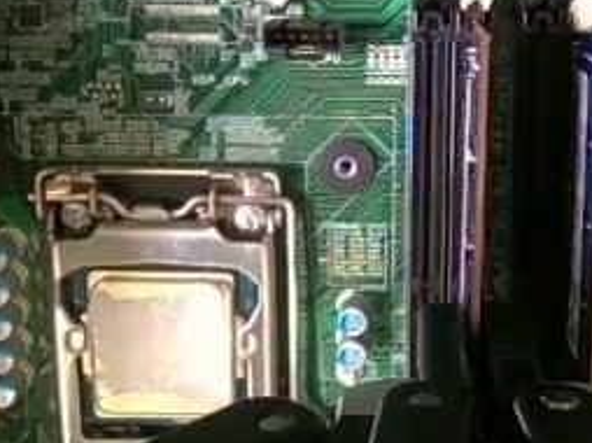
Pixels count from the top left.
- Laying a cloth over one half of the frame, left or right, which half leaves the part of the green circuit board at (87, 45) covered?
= left
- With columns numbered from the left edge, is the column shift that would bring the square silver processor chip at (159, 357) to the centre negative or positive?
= positive
